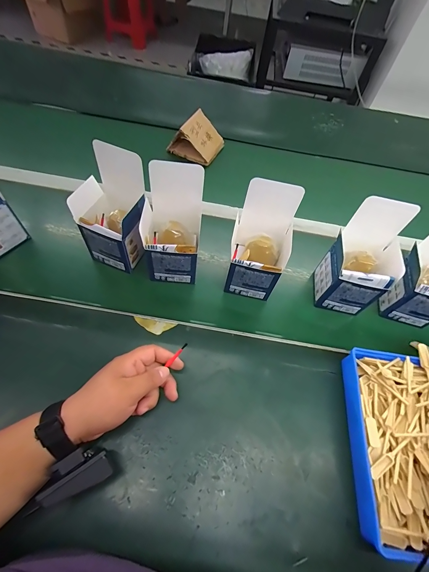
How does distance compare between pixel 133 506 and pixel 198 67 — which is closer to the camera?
pixel 133 506

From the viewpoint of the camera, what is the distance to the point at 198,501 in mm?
329

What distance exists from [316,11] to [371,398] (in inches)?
82.46

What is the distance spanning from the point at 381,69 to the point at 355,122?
1.360 metres

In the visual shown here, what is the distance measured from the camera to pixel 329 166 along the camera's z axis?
0.735m

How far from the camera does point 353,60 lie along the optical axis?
1651 millimetres

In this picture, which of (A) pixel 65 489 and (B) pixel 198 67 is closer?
(A) pixel 65 489

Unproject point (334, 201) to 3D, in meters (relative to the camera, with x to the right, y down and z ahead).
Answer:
(0.342, -0.241, 0.773)

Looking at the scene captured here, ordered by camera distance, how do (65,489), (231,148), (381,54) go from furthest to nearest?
(381,54) > (231,148) > (65,489)

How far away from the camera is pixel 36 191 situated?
65.3 centimetres

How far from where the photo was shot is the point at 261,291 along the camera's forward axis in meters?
0.470

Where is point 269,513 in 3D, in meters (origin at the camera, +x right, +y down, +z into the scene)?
(0.068, 0.279, 0.333)

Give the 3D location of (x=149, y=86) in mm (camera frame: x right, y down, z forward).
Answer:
(-223, -685, 928)

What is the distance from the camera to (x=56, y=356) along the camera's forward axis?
427 millimetres

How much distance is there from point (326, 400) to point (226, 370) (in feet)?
0.500

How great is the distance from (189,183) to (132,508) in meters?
0.429

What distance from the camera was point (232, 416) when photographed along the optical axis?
384 mm

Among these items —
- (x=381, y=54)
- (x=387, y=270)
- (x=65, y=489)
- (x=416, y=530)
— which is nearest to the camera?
(x=65, y=489)

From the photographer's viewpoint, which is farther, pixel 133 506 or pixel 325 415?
pixel 325 415

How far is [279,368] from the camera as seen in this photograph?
42.2 cm

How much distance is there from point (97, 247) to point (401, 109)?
7.368 feet

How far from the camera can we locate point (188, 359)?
0.419 meters

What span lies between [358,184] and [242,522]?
79.1 centimetres
